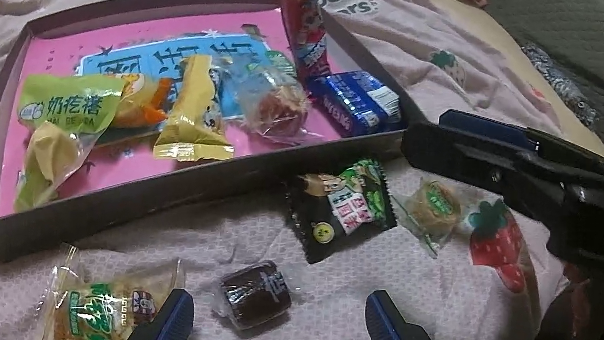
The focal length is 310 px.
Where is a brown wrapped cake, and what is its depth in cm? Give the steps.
Location: (254, 297)
Edge pixels: (246, 267), (268, 320)
Apparent size = √((268 − 246)² + (320 − 267)²) = 57 px
Real size ≈ 2.6 cm
Depth = focal length × real size / apparent size = 310 × 2.6 / 57 = 14.1 cm
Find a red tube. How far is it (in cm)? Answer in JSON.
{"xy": [300, 22], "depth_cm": 19.2}
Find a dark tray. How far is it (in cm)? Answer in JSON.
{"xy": [129, 206], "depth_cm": 13.4}
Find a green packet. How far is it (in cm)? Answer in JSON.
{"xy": [66, 107], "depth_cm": 13.4}
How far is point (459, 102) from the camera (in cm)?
29.5
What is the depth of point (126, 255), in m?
0.136
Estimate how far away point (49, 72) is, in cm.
17.7
